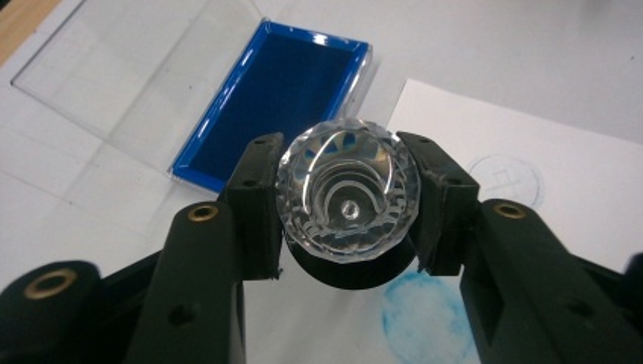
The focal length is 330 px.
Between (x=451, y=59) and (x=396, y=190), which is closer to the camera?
(x=396, y=190)

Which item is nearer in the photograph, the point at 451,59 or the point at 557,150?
the point at 557,150

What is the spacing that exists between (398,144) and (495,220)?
34 mm

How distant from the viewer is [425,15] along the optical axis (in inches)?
9.68

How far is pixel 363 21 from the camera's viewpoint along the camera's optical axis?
0.252 m

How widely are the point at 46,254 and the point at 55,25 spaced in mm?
220

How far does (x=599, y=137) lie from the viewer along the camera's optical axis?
193mm

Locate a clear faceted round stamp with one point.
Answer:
(348, 188)

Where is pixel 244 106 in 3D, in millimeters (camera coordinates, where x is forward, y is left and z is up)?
(217, 50, 49)

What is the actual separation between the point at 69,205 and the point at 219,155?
4.53 inches

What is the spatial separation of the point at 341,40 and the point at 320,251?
0.182 m

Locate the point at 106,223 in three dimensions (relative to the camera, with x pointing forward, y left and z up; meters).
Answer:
(0.214, 0.140, -0.028)

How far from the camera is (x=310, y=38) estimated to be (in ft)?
0.762

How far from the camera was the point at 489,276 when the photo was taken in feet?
0.238

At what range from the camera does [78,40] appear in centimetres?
28.7

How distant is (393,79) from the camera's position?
22.8 cm

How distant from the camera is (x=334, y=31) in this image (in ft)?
0.827

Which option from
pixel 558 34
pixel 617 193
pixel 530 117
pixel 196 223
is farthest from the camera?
pixel 558 34
